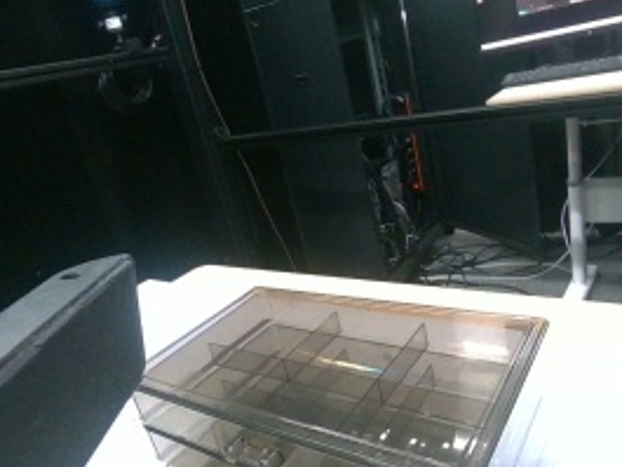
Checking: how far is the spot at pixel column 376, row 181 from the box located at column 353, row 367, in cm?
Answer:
Roughly 179.4 cm
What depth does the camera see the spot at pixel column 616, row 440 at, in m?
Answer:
Roughly 0.324 m
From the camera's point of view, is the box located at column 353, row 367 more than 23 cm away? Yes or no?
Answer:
Yes
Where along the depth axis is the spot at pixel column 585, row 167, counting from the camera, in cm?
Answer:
Roughly 201.8 cm
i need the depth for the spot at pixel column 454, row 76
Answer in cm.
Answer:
Roughly 218.5 cm
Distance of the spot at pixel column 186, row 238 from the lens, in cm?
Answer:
Roughly 162.5 cm
